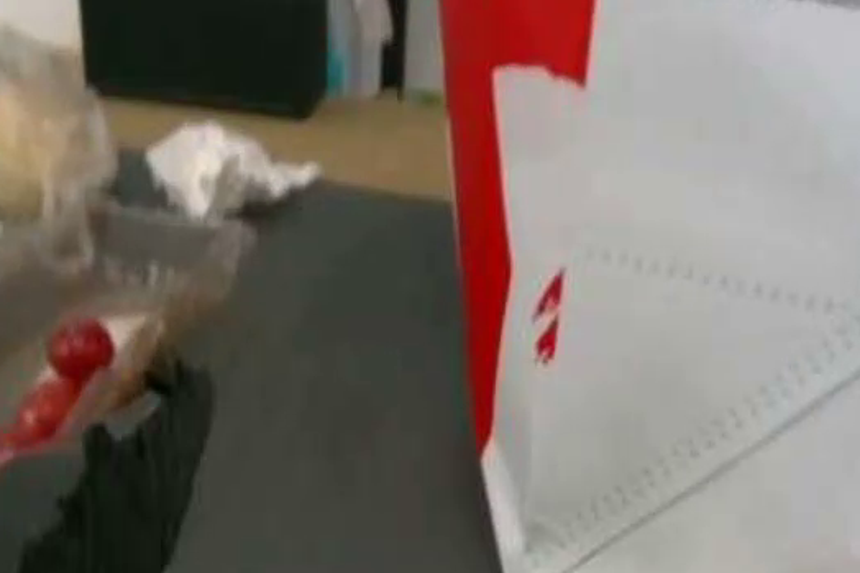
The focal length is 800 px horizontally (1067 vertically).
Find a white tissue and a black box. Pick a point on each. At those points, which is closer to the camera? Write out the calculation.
White tissue: pixel (210, 169), depth ≈ 49.6 cm
Black box: pixel (182, 27), depth ≈ 70.5 cm
Comparison: 49.6 < 70.5
Answer: white tissue
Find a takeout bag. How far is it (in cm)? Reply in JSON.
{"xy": [839, 96], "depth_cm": 21.0}
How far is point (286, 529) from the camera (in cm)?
30.2
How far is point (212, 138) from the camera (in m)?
0.53
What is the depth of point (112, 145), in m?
0.49
